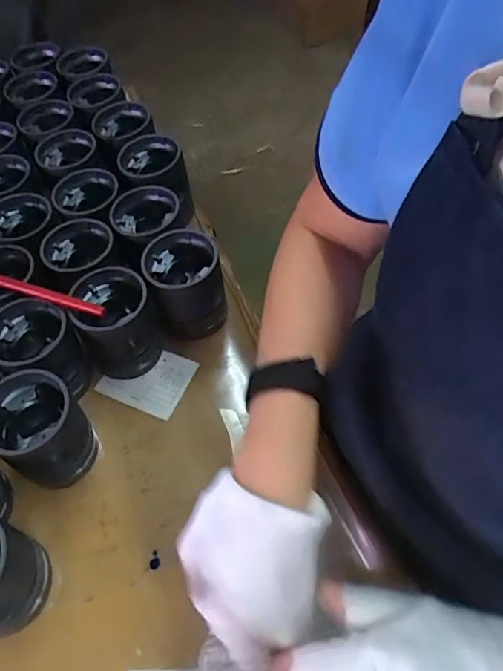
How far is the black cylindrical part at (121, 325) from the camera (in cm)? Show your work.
Edge pixels: (98, 269), (130, 379)
True size ≈ 13.7 cm
Size in pixels = √((130 - 98)² + (379 - 269)²) = 115 px
Focal length ≈ 490 px
Distance from the camera = focal length × true size / size in pixels = 490 × 13.7 / 115 = 58.4 cm
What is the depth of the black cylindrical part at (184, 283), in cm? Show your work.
Edge pixels: (186, 228), (187, 339)
True size ≈ 13.7 cm
Size in pixels = √((187 - 186)² + (339 - 228)²) = 111 px
Distance from the camera = focal length × true size / size in pixels = 490 × 13.7 / 111 = 60.5 cm
